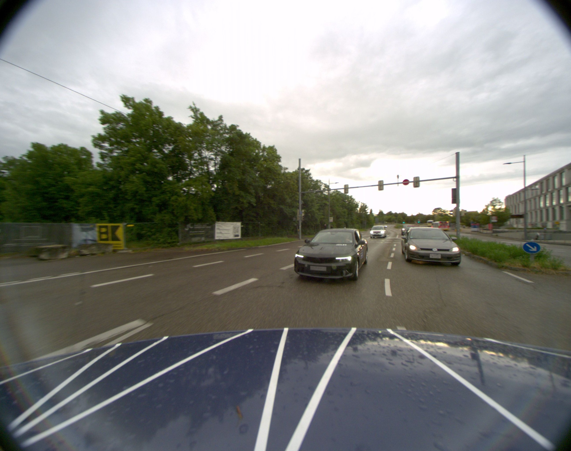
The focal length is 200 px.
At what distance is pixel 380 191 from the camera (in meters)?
20.4

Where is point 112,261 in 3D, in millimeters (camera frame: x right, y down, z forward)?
(-9139, 1787, 10503)

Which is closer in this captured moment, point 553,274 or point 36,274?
point 553,274

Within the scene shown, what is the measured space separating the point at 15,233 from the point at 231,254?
12701 mm

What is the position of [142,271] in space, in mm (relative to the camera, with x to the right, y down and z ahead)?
(-5872, 1770, 8150)

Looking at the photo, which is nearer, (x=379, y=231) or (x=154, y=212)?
(x=154, y=212)

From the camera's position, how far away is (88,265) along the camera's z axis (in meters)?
9.76

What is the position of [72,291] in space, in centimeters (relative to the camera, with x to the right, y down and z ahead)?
(-603, 180, 566)

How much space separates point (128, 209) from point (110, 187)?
87.5 inches

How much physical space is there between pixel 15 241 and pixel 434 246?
880 inches

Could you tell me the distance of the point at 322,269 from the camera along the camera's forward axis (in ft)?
19.3

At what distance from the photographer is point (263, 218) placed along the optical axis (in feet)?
85.3

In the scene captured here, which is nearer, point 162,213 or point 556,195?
point 162,213

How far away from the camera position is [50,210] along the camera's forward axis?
24240 mm

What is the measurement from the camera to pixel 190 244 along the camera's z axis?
16.6m

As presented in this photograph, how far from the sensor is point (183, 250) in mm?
13692

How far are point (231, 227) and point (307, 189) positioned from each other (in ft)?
60.4

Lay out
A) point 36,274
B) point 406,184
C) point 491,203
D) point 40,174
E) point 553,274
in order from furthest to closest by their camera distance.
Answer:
point 491,203
point 40,174
point 406,184
point 36,274
point 553,274

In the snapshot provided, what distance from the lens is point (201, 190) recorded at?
48.6 ft

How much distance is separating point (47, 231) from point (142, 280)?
40.0 ft

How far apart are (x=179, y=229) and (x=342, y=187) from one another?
54.5 ft

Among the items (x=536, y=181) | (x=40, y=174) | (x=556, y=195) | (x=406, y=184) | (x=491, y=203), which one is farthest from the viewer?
(x=536, y=181)

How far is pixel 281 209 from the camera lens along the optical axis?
28222 mm
